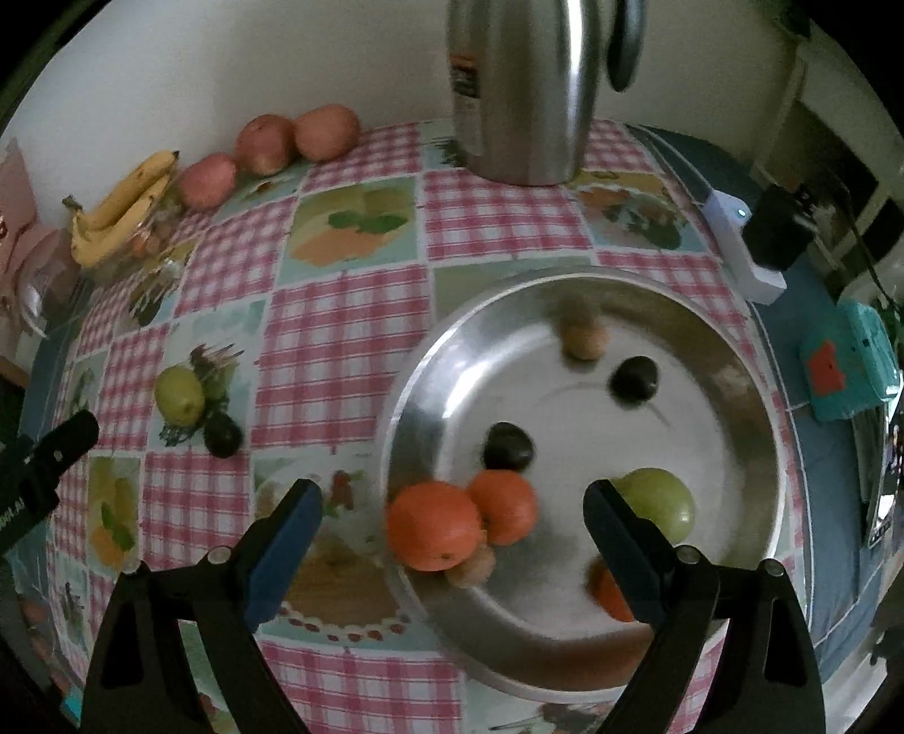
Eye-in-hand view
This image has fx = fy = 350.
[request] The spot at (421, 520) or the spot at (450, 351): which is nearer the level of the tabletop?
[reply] The spot at (450, 351)
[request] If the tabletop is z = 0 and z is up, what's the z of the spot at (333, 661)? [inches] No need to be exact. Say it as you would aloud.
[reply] Zero inches
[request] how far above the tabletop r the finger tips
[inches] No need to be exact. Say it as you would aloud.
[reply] Two inches
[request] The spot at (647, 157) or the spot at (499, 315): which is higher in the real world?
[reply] The spot at (499, 315)
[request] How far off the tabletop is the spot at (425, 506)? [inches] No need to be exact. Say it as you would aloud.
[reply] Two inches
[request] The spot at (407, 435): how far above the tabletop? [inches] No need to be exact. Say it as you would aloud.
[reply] One inch
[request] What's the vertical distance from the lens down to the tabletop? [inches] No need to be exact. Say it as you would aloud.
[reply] Seven inches
